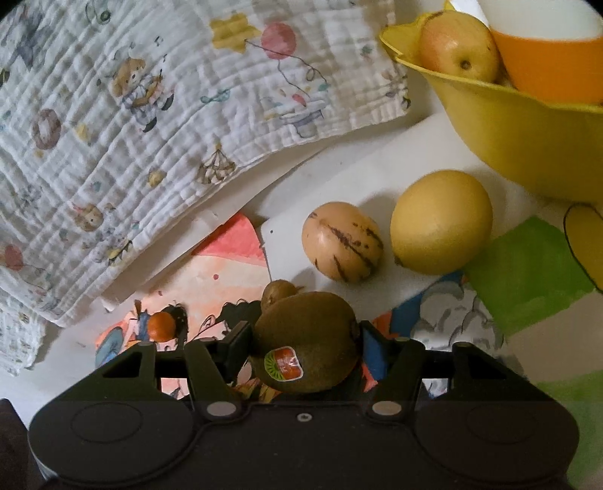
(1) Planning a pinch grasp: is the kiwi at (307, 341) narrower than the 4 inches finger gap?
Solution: Yes.
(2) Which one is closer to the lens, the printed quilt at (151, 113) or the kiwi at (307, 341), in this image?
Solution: The kiwi.
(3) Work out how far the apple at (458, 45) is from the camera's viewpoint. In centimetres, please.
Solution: 10.8 centimetres.
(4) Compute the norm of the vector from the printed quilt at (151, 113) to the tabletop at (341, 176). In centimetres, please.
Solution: 17.0 centimetres.
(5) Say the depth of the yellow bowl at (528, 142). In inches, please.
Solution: 3.6 inches.
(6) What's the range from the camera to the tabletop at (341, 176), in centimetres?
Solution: 24.7 centimetres.
